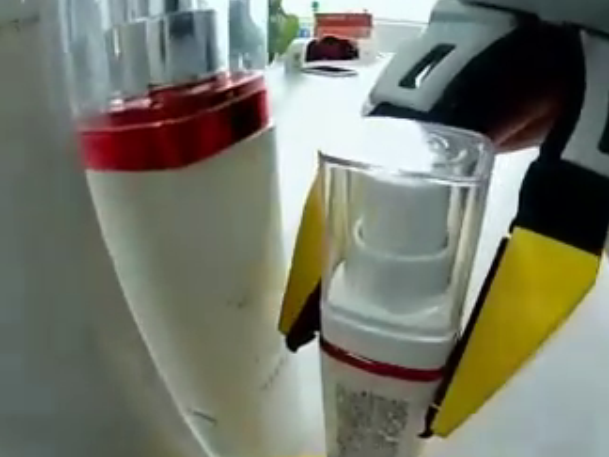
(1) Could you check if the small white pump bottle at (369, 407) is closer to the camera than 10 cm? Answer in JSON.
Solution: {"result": true}
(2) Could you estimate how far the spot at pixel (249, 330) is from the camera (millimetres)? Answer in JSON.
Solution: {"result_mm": 94}
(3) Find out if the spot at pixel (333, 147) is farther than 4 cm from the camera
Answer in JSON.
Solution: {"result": true}
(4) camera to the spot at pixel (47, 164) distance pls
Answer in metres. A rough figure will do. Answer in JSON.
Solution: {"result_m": 0.05}
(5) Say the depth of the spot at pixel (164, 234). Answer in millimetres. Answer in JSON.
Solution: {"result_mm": 73}
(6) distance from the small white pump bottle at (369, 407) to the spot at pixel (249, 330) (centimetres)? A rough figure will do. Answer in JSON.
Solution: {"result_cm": 3}
